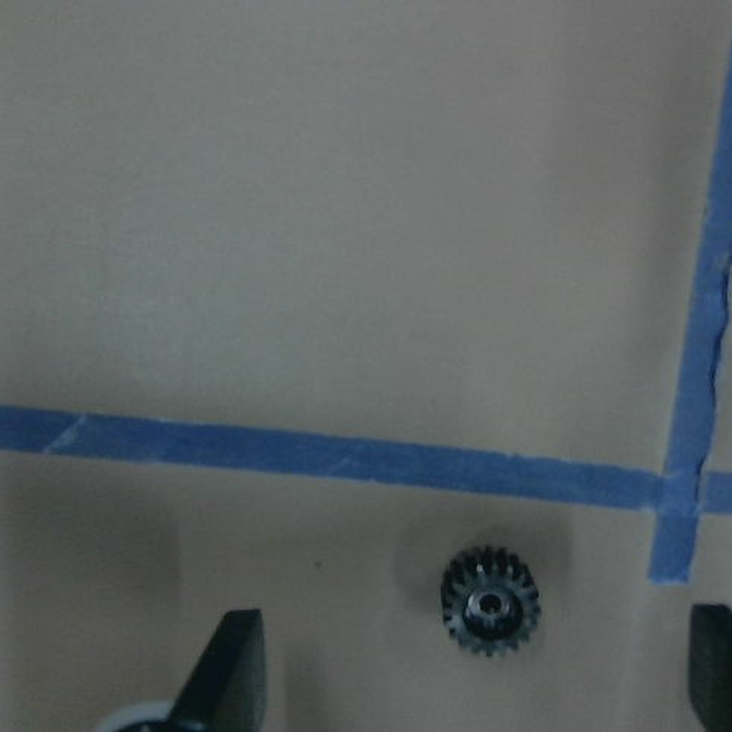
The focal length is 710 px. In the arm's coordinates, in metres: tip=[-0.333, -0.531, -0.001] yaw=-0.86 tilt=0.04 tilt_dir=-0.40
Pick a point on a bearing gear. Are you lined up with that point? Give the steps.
Bearing gear: at (491, 603)
Where the gripper would land: (472, 622)
Offset right in the picture ~ 0.005 m
Offset up in the picture ~ 0.004 m
Picture right, in the arm's axes = (cos(yaw), sin(yaw)) = (cos(-0.86), sin(-0.86)) = (0.652, -0.758)
Picture up, in the arm's axes = (-sin(yaw), cos(yaw)) = (0.758, 0.652)
Move = offset right * picture right + offset up * picture up = 0.005 * (0.652, -0.758) + 0.004 * (0.758, 0.652) = (0.006, -0.001) m
Goal = tip + move = (-0.333, -0.531) + (0.006, -0.001) = (-0.327, -0.532) m
Distance to move = sqrt(0.006**2 + (-0.001)**2) = 0.006 m
Lined up (within 0.02 m)? 0.006 < 0.02, so yes
